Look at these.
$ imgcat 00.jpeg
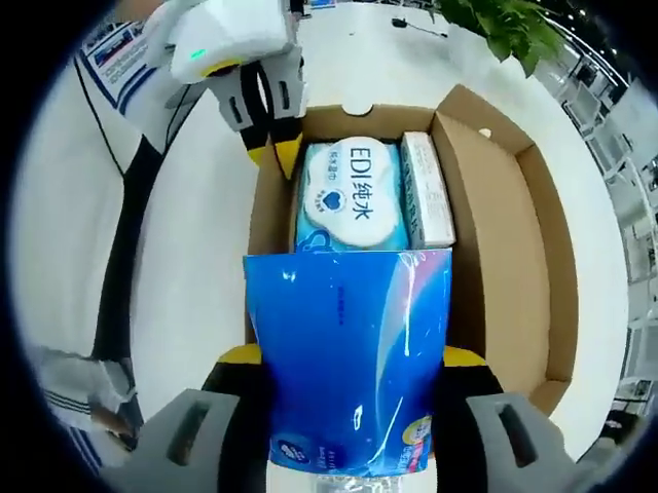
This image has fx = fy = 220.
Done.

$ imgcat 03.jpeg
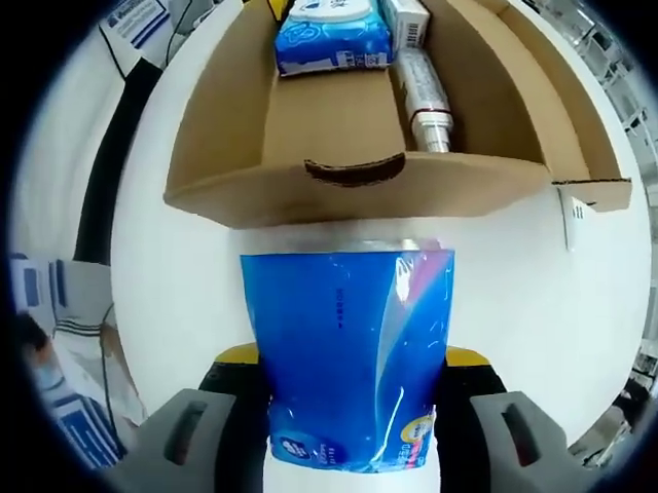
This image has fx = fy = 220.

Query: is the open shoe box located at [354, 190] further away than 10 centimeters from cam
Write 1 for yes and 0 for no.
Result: 0
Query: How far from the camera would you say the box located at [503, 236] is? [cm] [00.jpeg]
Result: Approx. 14.3 centimeters
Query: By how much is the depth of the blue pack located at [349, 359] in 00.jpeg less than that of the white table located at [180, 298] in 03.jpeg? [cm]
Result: 8.4 centimeters
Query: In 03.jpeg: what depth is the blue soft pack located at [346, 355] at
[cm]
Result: Approx. 7.0 centimeters
